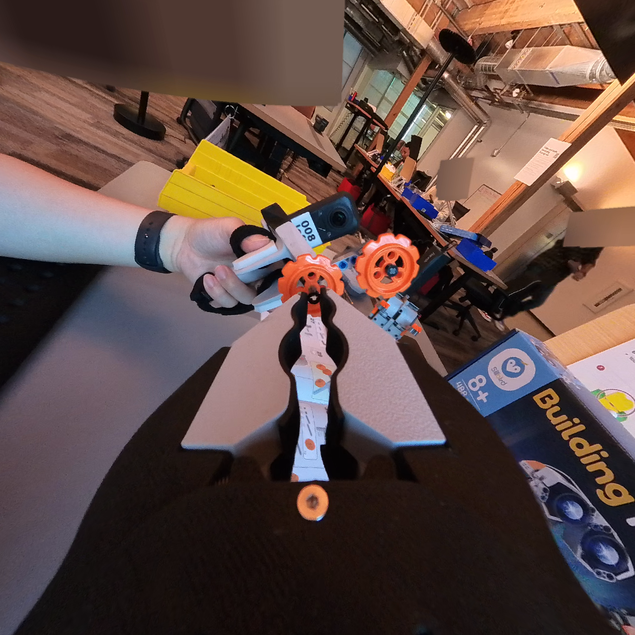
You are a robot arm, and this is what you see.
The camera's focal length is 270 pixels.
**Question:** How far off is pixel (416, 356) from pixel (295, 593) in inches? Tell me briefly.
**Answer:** 2.7 inches

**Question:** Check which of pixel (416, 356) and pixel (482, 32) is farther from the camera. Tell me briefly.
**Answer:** Pixel (482, 32).

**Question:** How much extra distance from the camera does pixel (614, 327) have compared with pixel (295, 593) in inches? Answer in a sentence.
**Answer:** Depth difference is 11.3 inches.

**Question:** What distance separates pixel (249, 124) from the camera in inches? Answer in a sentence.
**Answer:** The depth is 64.8 inches.

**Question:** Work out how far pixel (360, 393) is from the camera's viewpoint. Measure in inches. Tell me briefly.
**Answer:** Maybe 3.0 inches.

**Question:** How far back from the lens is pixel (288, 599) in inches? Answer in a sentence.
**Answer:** I'd estimate 1.6 inches.

